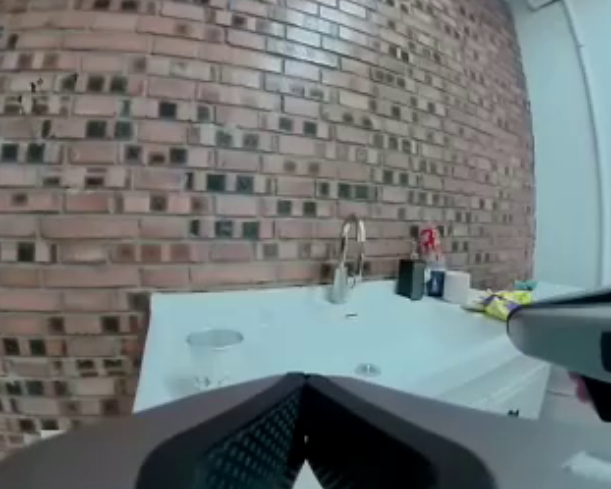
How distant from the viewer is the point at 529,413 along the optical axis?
0.672 meters

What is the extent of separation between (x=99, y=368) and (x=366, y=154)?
3.279ft

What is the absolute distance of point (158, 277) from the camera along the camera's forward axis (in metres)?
0.699

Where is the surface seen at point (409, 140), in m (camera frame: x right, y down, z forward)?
(0.381, -0.378, 1.009)

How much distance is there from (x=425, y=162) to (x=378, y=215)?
0.309 meters

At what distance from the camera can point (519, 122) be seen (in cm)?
136.4

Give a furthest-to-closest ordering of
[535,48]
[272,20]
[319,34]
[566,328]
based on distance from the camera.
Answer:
[535,48] → [319,34] → [272,20] → [566,328]

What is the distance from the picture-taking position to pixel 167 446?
56 millimetres

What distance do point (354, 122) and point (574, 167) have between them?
4.417 ft

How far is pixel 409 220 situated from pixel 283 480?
3.381 feet

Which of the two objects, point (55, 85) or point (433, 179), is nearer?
point (55, 85)

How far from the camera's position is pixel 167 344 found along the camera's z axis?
0.490 metres

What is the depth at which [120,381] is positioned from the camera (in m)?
0.669

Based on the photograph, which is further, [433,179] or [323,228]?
[433,179]

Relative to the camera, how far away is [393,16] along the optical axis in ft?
3.142

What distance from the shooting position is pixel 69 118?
0.571 meters

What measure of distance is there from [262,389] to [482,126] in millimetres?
1513

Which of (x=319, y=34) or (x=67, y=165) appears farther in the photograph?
(x=319, y=34)

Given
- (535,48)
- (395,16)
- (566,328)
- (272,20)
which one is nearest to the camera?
(566,328)

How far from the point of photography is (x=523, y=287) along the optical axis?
3.553 feet

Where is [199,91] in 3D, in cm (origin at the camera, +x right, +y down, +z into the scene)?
(-28.2, -40.6, 70.0)

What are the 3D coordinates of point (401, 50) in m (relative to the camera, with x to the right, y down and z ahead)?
(0.374, -0.746, 0.978)

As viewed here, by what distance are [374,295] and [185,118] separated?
2.475ft
